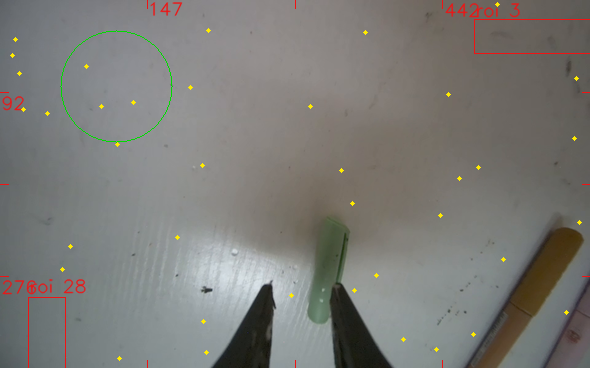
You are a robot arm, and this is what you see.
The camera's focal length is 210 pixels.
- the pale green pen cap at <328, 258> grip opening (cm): 1.7
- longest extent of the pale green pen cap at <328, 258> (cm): 6.6
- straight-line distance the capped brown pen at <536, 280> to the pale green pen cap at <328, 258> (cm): 14.4
